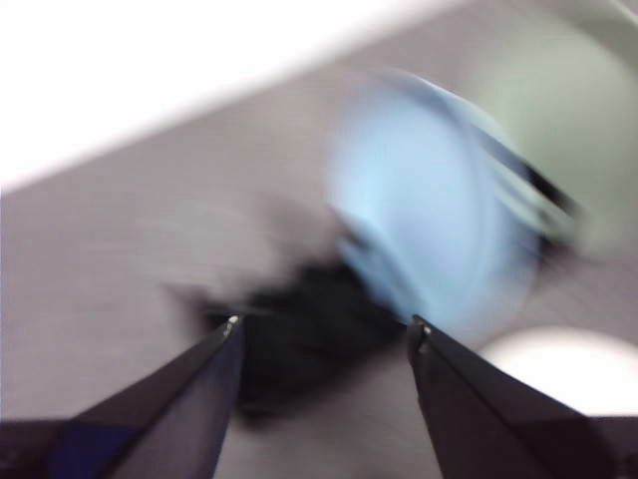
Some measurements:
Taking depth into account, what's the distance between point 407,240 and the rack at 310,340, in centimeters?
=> Just about 14.0 cm.
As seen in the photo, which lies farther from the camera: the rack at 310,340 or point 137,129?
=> Point 137,129 is further.
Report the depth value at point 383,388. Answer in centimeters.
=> Around 41.8 cm.
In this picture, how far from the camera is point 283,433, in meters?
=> Its depth is about 0.407 m.
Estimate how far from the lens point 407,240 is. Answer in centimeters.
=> That's 46.3 cm.
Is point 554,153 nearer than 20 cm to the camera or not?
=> no
